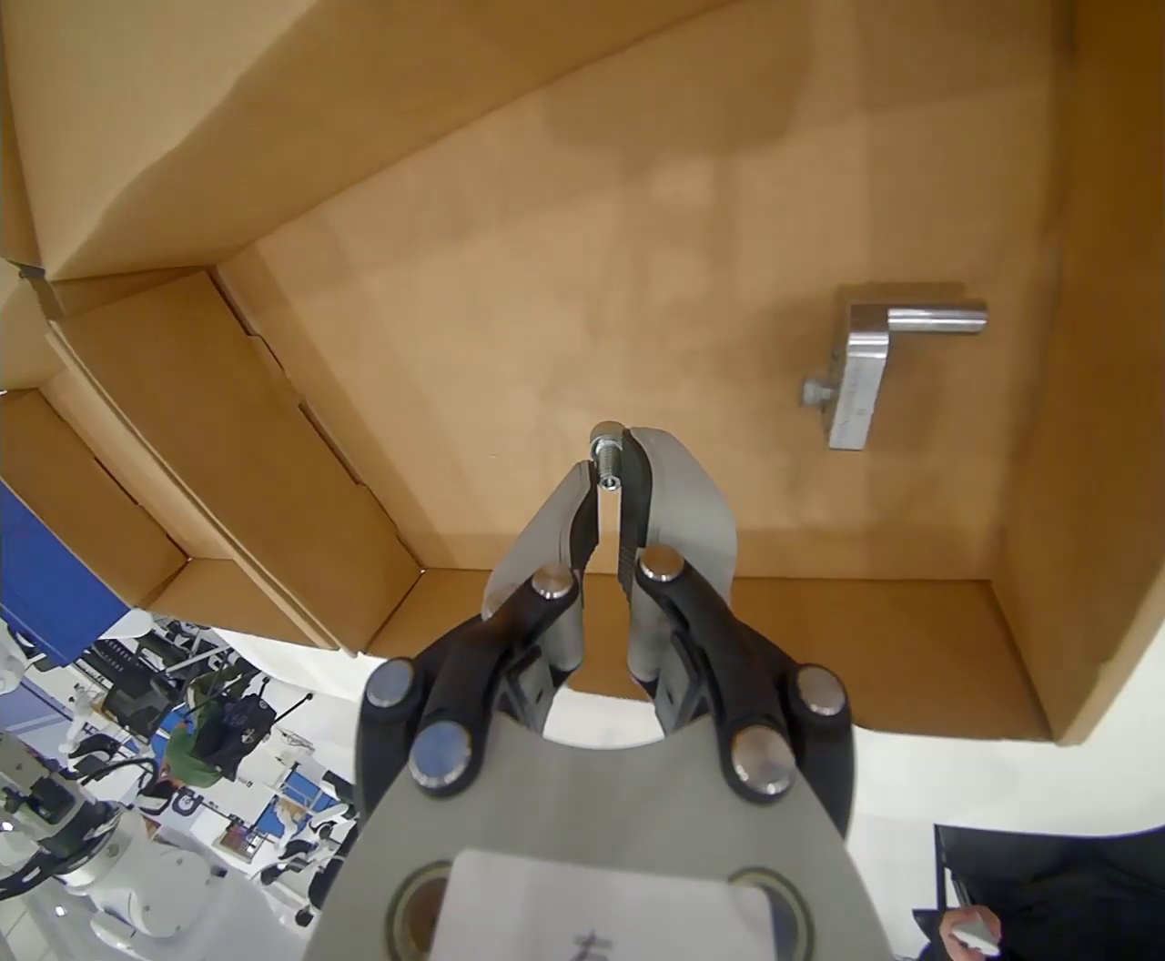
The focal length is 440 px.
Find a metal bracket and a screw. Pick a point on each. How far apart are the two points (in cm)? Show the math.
Metal bracket: at (847, 395), depth ≈ 12.3 cm
Screw: at (608, 435), depth ≈ 12.5 cm
Difference across the image ≈ 6.7 cm
Depth difference = 12.5 - 12.3 = 0.2 cm
Distance = √(difference across the image² + depth difference²) = √(6.7² + 0.2²) = 6.7 cm
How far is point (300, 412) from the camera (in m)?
0.219
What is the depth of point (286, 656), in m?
0.512
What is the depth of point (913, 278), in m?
0.122
